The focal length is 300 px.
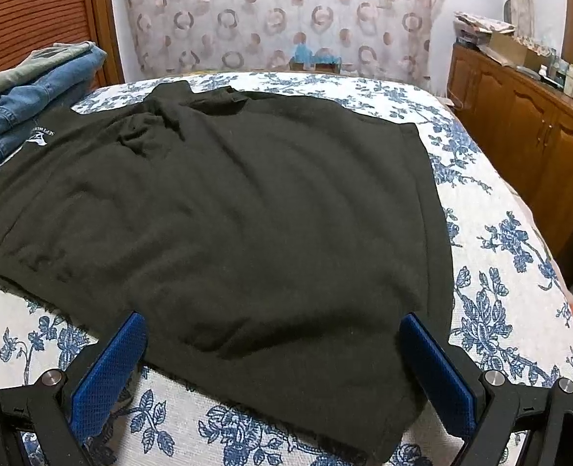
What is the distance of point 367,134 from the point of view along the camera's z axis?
23.3 centimetres

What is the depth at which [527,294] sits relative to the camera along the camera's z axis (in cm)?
13.0

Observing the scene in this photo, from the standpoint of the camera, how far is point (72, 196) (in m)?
0.179

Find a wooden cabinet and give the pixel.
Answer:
[549, 140]

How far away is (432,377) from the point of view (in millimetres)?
81

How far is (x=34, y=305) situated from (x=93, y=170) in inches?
4.69

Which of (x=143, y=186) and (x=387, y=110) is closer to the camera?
(x=143, y=186)

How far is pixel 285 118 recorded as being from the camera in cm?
26.0

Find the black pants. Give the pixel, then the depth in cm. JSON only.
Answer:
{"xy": [226, 226], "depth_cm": 15.8}

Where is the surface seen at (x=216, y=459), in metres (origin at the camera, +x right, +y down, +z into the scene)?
(-0.023, 0.080, 0.083)

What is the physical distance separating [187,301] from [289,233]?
0.201 ft

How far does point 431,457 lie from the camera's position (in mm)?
80

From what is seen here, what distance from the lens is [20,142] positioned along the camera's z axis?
266 mm

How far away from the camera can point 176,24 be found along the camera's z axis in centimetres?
168.3

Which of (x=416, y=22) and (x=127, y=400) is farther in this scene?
(x=416, y=22)

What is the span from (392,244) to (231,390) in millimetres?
103

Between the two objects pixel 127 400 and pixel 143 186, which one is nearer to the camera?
pixel 127 400

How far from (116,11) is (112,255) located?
8.176 ft

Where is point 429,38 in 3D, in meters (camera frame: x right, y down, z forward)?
(1.000, -1.312, 1.588)
